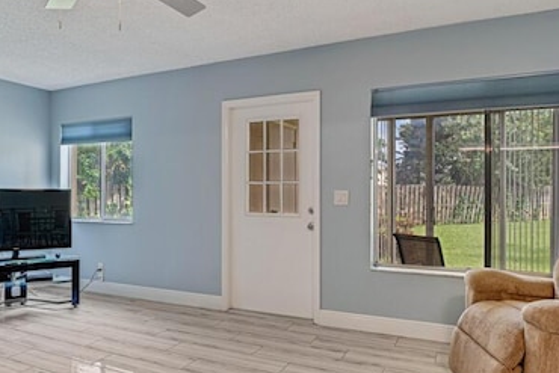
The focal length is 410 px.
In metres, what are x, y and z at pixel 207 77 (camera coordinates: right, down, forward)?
(-0.72, -1.09, 4.09)

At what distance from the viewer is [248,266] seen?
3.97 m

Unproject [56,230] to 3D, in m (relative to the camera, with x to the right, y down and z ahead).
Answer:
(-2.27, 0.45, 4.16)

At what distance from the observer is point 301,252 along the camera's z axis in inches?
147

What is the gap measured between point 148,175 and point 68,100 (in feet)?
5.15

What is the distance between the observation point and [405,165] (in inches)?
136

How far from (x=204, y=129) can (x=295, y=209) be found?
4.02 ft

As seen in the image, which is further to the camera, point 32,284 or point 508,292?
point 32,284

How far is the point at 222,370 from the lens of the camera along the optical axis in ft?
8.67

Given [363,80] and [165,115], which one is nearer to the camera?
[363,80]

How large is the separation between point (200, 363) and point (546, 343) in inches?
78.8

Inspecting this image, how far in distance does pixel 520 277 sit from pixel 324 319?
156cm

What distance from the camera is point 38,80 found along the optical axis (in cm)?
459

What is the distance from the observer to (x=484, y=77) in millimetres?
3066

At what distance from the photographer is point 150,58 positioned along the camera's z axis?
3868 millimetres

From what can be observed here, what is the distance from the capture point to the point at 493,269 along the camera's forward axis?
2.90 m

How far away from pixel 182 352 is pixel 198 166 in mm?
1829

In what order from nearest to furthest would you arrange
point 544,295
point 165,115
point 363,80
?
point 544,295, point 363,80, point 165,115

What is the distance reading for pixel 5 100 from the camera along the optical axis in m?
4.59

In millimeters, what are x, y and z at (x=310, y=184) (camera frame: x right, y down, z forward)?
(276, -14, 3687)

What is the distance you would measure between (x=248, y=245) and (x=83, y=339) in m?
1.58

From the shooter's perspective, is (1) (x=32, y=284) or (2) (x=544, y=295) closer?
(2) (x=544, y=295)

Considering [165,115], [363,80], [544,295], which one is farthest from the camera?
[165,115]
